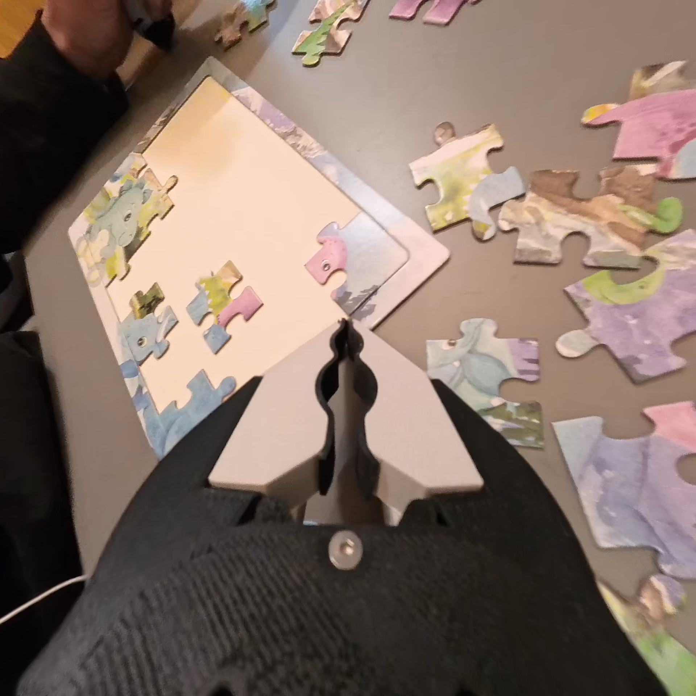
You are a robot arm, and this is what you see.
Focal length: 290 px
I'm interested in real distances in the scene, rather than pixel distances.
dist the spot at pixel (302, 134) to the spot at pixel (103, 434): 0.258 m
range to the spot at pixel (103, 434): 0.215 m
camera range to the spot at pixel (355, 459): 0.145 m
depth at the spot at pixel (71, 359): 0.248 m
